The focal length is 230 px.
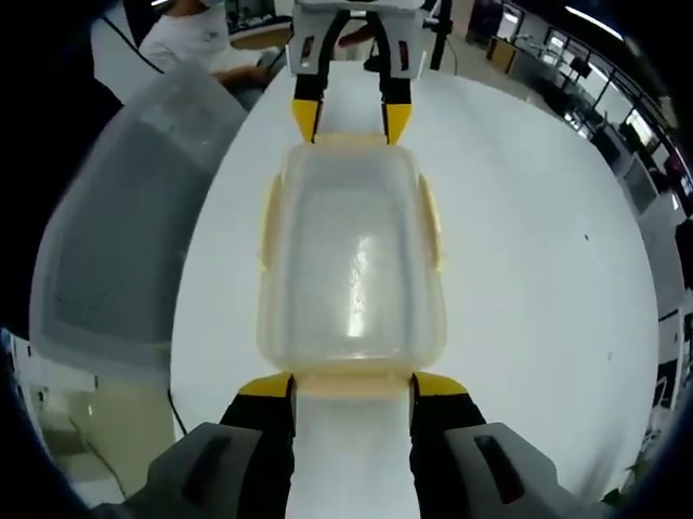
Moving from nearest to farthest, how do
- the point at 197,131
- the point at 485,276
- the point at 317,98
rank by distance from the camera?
1. the point at 317,98
2. the point at 485,276
3. the point at 197,131

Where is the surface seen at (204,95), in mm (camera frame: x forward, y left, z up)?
(233, 234, 275)

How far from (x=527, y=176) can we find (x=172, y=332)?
0.55 meters

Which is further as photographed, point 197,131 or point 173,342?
point 197,131

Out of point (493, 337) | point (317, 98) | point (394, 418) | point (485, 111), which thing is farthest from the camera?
point (485, 111)

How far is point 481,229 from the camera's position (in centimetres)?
22.9

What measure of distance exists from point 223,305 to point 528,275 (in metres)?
0.34

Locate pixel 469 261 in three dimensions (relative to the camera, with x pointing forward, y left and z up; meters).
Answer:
(0.216, -0.124, 0.006)

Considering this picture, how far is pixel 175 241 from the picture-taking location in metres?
0.23

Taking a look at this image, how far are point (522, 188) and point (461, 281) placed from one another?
20.5cm

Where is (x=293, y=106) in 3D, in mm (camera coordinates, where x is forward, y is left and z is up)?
(148, 45, 129)

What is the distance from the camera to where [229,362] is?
180mm

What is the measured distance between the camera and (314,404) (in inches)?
6.66

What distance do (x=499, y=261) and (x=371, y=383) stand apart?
7.76 inches

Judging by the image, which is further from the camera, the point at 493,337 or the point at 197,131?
the point at 197,131

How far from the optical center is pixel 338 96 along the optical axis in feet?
1.07

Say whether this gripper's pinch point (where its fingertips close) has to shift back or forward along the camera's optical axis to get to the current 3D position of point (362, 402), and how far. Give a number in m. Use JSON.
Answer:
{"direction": "forward", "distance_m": 0.043}

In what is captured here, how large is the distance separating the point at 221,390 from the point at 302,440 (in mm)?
89

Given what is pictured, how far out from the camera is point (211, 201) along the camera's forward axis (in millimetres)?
244

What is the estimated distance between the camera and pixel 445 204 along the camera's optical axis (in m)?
0.24

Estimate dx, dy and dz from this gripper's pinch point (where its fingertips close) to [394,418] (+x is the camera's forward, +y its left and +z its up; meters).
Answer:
(0.037, -0.027, -0.076)

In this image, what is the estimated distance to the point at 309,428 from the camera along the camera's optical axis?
16.1cm

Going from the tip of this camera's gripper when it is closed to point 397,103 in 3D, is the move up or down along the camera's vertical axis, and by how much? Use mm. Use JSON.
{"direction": "up", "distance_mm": 186}

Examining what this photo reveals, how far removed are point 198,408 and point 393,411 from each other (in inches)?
7.48

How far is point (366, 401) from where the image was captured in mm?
171

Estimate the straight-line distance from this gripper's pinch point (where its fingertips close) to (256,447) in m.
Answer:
0.09

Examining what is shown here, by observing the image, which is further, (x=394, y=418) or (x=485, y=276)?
(x=485, y=276)
